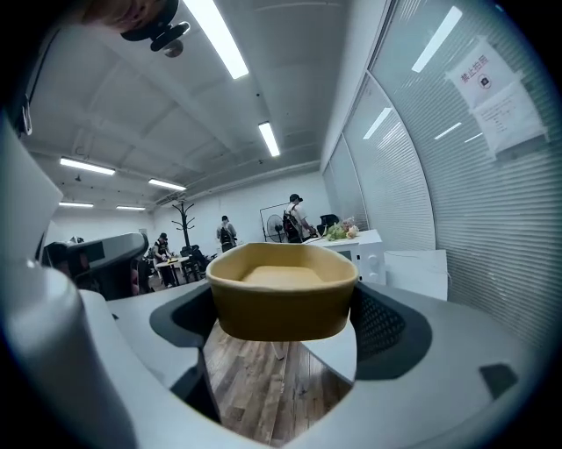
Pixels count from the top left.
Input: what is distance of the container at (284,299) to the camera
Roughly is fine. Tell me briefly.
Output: 8 cm from the camera.
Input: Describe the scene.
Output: A fisheye view looks past a gripper holding a yellowish, tub-like container in a bright indoor room. Several people stand or work in the background near tables, a fan and a coat rack. A ribbed glass partition runs along the right side, and long lights hang from the ceiling.
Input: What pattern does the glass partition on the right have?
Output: It has fine horizontal stripes.
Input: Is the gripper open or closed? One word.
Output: Open
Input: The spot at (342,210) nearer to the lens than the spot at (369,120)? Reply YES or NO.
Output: NO
